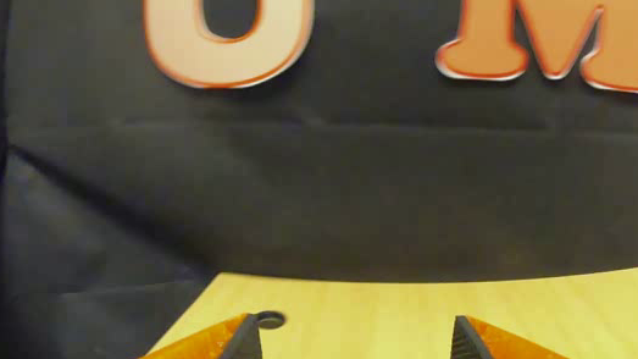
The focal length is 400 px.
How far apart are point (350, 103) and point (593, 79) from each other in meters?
0.381

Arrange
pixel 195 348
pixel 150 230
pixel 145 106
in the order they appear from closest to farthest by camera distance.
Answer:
pixel 195 348 < pixel 145 106 < pixel 150 230

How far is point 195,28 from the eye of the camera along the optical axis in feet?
1.784

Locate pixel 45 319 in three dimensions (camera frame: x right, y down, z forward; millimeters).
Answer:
(-608, 350, 651)

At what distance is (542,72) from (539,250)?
360 mm

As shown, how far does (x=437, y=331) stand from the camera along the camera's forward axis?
0.546 metres

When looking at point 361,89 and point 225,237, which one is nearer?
point 361,89

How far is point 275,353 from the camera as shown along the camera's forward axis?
1.680 feet

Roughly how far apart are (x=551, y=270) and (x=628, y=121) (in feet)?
1.128

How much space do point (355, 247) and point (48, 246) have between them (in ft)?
2.101

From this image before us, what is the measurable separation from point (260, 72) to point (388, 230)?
0.353 meters

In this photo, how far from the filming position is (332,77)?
540 millimetres

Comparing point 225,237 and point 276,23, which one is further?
point 225,237

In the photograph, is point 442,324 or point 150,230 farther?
point 150,230

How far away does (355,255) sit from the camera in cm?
67.5

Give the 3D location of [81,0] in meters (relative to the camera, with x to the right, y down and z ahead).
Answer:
(-0.452, -0.362, 0.553)

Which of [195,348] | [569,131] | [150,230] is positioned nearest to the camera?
[195,348]

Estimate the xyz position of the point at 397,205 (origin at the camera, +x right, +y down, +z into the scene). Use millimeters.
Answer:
(125, 49, 616)

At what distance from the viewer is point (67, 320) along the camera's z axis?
67.7cm

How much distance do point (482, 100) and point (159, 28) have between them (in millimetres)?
521

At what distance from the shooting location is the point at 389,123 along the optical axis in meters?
0.556

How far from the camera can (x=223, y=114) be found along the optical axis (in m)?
0.594

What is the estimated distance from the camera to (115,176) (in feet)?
2.225
